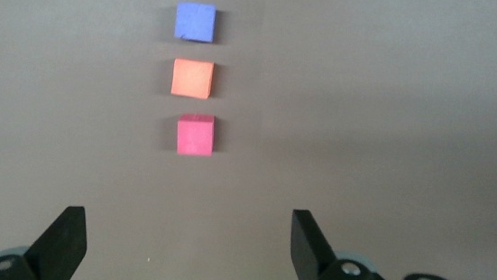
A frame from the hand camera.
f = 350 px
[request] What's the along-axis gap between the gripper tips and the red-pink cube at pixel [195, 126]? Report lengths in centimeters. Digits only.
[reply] 43.4
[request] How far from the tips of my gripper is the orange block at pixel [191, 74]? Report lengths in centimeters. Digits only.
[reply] 43.3
